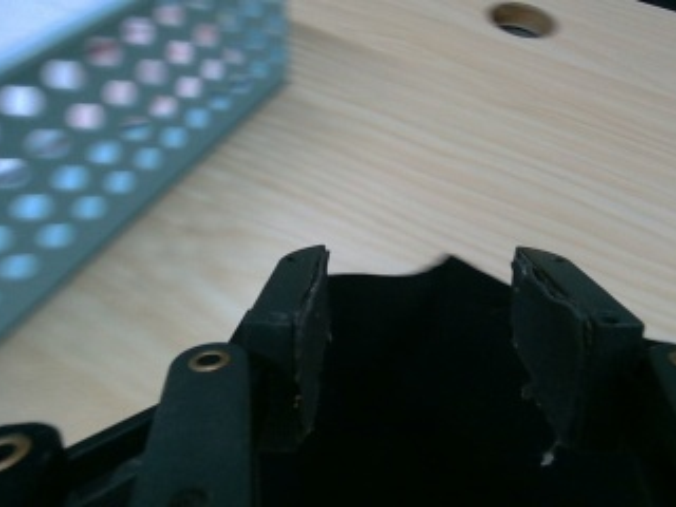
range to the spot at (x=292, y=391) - 75 millimeters
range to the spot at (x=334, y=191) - 213 millimeters
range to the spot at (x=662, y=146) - 234 millimeters
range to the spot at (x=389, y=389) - 159 millimeters
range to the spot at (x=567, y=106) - 253 millimeters
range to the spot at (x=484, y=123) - 243 millimeters
